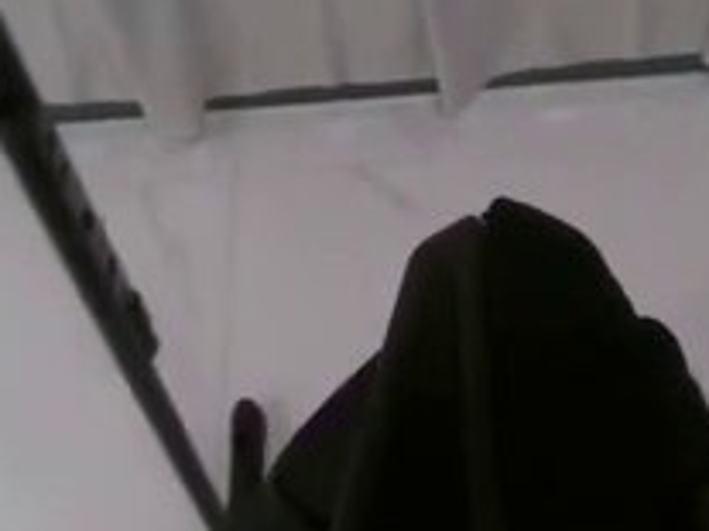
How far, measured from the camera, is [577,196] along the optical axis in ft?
4.87

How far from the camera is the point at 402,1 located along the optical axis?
1.50m

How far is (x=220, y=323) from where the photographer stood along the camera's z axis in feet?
4.67

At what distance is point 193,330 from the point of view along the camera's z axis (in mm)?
1421

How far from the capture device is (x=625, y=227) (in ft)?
4.75

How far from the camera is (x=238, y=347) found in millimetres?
1401

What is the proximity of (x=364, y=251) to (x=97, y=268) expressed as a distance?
74.7cm

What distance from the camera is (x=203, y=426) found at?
52.81 inches

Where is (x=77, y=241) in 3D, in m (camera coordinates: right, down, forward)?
(-0.175, -0.015, 0.715)

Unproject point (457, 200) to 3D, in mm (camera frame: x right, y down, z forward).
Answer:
(139, -85, 1485)

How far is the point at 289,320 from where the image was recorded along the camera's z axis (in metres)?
1.42

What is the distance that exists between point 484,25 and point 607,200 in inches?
11.37

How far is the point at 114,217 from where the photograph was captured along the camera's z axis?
1526 mm

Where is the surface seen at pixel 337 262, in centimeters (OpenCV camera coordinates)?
(-2.0, -0.3, 145.9)
